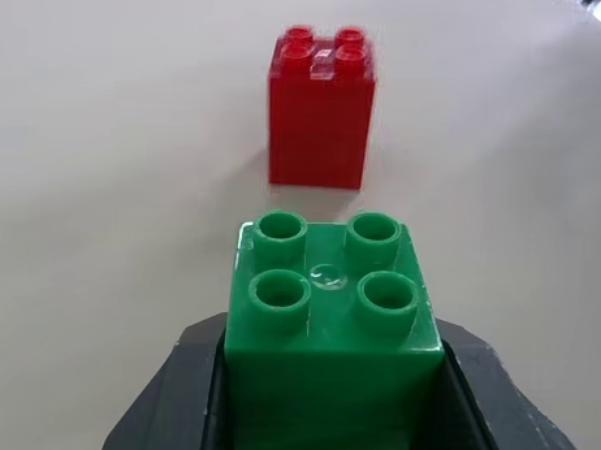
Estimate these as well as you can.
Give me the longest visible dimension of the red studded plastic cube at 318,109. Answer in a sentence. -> The longest side of the red studded plastic cube at 318,109 is approximately 5 cm.
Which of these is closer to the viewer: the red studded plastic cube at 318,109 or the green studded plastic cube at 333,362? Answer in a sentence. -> Comparing the red studded plastic cube at 318,109 and the green studded plastic cube at 333,362, the smaller distance from the camera belongs to the green studded plastic cube.
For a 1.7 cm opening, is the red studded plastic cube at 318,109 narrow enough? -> No.
